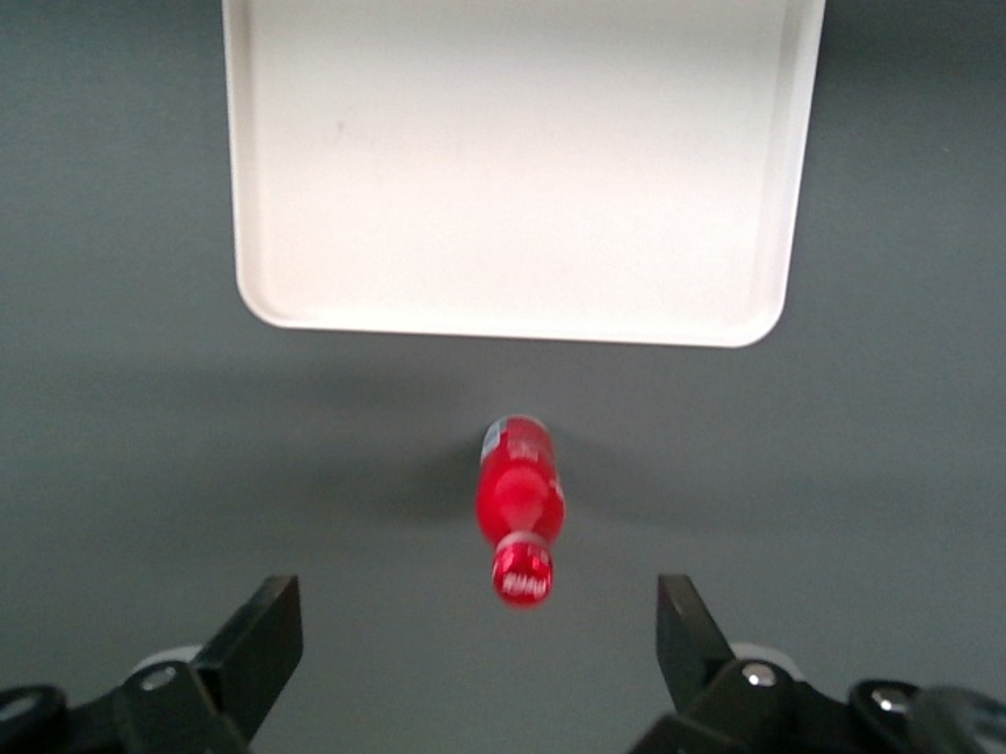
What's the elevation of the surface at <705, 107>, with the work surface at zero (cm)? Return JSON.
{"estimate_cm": 0.0}
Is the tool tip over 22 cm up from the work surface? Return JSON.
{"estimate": true}
